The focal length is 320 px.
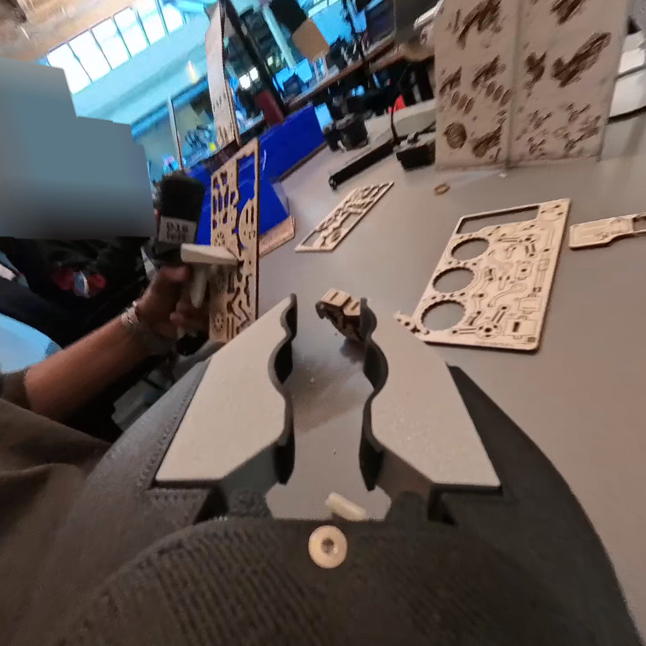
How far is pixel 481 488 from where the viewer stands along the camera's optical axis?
0.061 metres

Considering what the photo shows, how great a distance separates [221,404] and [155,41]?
23.115 ft

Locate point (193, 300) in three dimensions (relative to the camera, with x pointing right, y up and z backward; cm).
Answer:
(-12.6, 2.2, -31.3)

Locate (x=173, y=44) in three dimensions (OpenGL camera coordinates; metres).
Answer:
(-2.329, 4.341, -5.077)

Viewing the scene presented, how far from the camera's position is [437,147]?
1.297 feet

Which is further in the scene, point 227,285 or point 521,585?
point 227,285

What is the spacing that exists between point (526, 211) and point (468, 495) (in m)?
0.305

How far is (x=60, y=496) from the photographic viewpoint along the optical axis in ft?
0.801

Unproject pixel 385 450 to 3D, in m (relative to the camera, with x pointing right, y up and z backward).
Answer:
(0.014, -0.028, -0.069)

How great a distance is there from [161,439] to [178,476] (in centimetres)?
1.1

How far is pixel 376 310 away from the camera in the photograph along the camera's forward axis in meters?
0.122

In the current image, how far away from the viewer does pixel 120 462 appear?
6.7 centimetres

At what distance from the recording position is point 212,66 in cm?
129.5

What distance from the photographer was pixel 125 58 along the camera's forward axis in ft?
16.353

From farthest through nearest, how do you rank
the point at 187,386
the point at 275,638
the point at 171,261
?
the point at 171,261, the point at 187,386, the point at 275,638

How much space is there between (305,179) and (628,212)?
2.282 ft

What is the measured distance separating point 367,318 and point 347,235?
0.344 meters

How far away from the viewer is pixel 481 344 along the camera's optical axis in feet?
0.686

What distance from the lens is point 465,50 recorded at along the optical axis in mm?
330

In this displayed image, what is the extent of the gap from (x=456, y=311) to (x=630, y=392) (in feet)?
0.369

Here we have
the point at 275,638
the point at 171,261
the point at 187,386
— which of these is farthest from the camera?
the point at 171,261

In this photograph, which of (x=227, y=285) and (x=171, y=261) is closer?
(x=227, y=285)
